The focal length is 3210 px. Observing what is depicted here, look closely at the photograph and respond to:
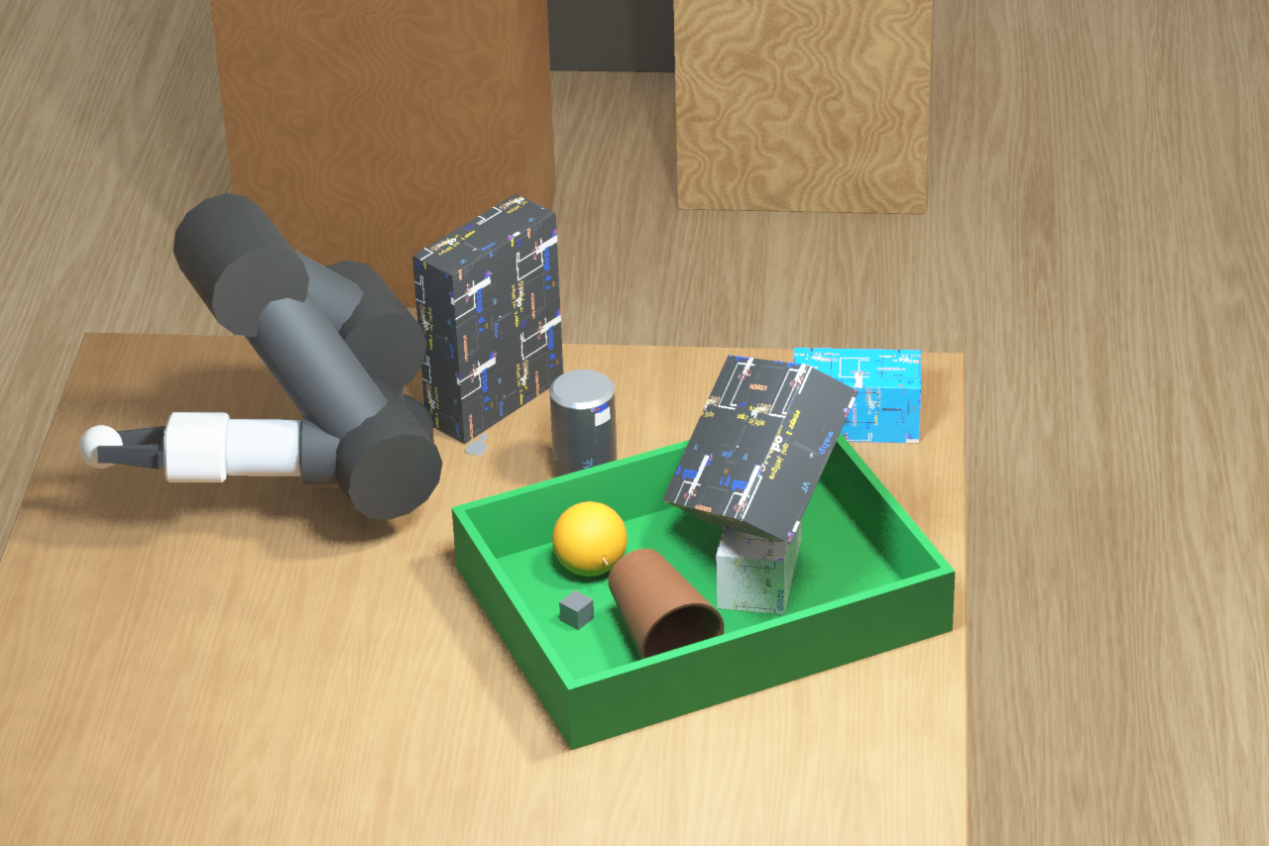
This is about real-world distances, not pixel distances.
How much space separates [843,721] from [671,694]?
0.163 metres

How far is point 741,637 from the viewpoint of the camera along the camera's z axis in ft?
9.829

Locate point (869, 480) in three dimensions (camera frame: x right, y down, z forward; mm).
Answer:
(233, 57, 3181)

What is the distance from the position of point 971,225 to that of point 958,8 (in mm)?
664

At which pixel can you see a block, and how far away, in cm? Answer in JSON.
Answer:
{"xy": [576, 610], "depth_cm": 310.7}

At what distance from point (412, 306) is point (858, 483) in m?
1.605

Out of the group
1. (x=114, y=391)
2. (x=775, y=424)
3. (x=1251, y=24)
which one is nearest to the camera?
(x=775, y=424)

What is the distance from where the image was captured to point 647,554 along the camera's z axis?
309.4cm

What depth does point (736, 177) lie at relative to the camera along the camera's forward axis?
485.6 cm

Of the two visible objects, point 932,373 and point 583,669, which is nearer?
point 583,669

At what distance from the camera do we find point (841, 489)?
3.259m

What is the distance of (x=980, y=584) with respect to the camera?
163.91 inches

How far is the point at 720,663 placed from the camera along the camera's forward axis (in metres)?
3.003

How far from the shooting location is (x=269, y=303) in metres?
3.136

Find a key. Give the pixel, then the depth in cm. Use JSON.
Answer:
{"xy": [477, 447], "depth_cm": 336.2}

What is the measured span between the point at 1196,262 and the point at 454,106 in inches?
44.55

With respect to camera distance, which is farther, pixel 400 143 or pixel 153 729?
pixel 400 143

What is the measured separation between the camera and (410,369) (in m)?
3.262

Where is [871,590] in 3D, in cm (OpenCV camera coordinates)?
(22.5, 15.9, 304.4)
